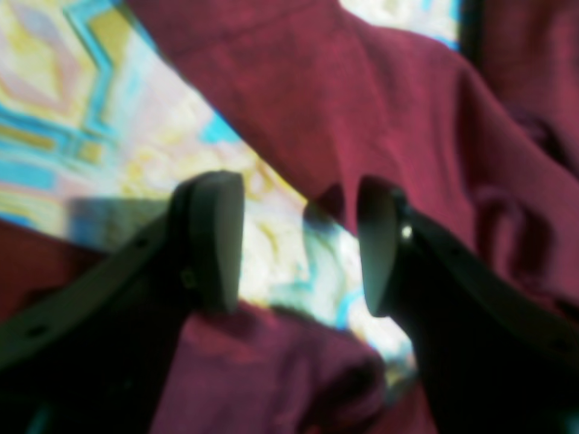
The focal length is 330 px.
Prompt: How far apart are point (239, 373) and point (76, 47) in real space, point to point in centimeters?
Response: Roughly 12.6 centimetres.

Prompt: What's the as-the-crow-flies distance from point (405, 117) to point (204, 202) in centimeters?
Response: ~10.5 centimetres

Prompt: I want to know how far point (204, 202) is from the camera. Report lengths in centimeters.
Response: Its depth is about 8.3 centimetres.

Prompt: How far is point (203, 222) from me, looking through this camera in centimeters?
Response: About 8.2 centimetres.

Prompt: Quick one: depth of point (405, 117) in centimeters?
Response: Its depth is about 14.7 centimetres.

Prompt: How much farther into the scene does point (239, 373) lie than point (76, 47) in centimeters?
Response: The gap is 2.6 centimetres.

